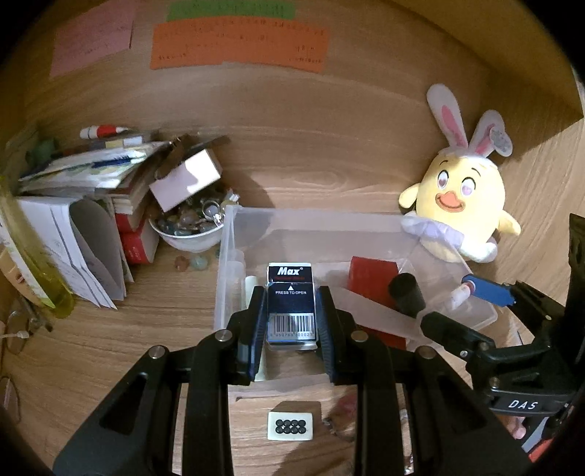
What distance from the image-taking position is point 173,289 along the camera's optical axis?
0.715 feet

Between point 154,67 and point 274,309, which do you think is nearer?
point 274,309

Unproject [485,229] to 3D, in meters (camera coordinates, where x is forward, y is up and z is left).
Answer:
(0.231, 0.010, -0.273)

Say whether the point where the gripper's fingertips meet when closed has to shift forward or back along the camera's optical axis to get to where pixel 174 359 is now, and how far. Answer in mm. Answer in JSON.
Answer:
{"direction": "back", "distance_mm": 63}

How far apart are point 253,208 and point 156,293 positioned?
0.143 m

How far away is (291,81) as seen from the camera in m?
0.223

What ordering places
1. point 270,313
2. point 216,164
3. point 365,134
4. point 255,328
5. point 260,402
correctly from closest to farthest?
point 255,328 < point 270,313 < point 260,402 < point 216,164 < point 365,134

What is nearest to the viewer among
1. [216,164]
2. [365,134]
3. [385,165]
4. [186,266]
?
[216,164]

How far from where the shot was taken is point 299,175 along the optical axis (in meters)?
0.312

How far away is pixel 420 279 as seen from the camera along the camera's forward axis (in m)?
0.274

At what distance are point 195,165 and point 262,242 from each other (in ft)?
0.356

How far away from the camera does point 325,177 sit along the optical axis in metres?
0.323

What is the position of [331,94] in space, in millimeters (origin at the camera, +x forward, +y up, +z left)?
(241, 181, -50)

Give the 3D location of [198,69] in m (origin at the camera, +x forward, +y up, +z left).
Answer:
(0.188, 0.190, 0.107)

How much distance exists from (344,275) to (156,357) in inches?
9.36

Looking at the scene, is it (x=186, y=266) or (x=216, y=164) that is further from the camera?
(x=186, y=266)

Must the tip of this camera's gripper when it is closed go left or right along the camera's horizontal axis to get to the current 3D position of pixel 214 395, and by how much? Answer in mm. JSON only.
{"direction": "left", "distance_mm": 22}

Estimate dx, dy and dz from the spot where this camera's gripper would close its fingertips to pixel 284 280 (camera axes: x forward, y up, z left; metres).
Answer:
(0.001, 0.009, 0.004)

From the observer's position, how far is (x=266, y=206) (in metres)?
0.332

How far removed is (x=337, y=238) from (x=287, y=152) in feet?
0.432

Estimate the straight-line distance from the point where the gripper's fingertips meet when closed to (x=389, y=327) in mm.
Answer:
105

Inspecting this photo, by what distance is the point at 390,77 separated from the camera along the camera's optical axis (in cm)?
22.9

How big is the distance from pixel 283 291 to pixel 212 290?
0.132 meters

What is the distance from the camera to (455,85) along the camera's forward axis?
0.234 m

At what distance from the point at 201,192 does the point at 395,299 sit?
228 mm

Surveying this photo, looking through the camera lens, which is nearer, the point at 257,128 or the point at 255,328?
the point at 255,328

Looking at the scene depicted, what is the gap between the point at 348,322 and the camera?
8.9 centimetres
